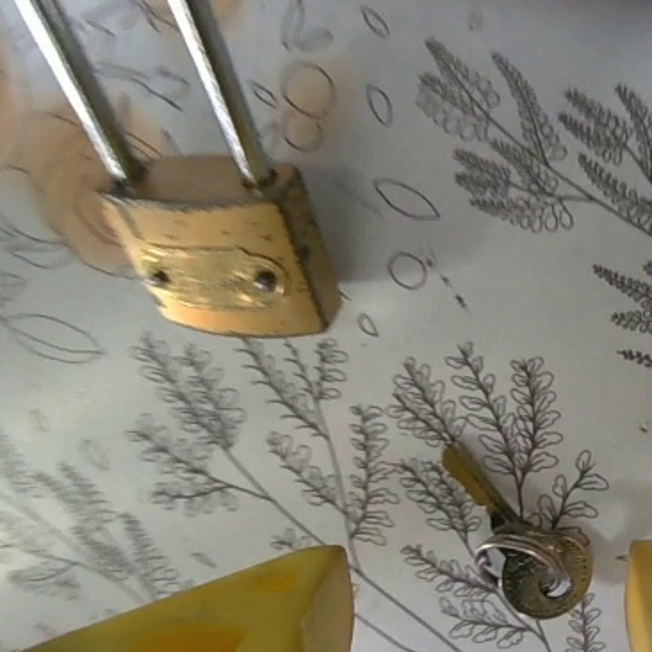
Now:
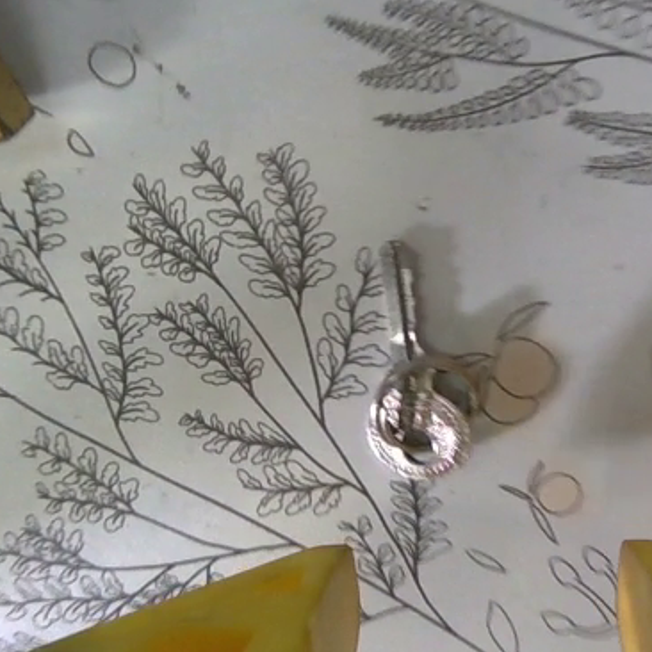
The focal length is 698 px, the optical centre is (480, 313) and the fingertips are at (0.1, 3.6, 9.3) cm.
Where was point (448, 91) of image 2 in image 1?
out of view
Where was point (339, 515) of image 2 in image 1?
out of view
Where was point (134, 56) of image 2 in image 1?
[426, 267]
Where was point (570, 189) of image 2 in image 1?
out of view
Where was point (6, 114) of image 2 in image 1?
[327, 313]
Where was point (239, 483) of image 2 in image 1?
[440, 608]
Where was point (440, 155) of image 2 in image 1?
out of view
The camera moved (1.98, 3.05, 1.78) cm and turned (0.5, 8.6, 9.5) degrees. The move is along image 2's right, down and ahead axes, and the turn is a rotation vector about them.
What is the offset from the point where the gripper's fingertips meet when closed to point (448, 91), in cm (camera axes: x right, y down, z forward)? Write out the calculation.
Same point in image 1: out of view, so can't triangulate
Depth by eye: about 9.1 cm
Right of the camera = (x - centre x) * depth / focal length = (448 - 480) * 9.1 / 698 = -0.4 cm
Down from the camera = (y - centre y) * depth / focal length = (91 - 313) * 9.1 / 698 = -2.9 cm
Offset = (right, down, depth) - fingertips = (-0.4, -2.9, 9.1) - (0.1, 3.6, 9.3) = (-0.5, -6.5, -0.2) cm
Is that point where the fingertips would close? no
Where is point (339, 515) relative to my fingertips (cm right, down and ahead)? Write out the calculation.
Same point in image 1: out of view, so can't triangulate
Depth by eye: about 10.6 cm
Right of the camera = (x - centre x) * depth / focal length = (339 - 480) * 10.6 / 698 = -2.1 cm
Down from the camera = (y - centre y) * depth / focal length = (515 - 313) * 10.6 / 698 = 3.1 cm
Offset = (right, down, depth) - fingertips = (-2.1, 3.1, 10.6) - (0.1, 3.6, 9.3) = (-2.2, -0.5, 1.3) cm
Is that point where the fingertips would close? maybe
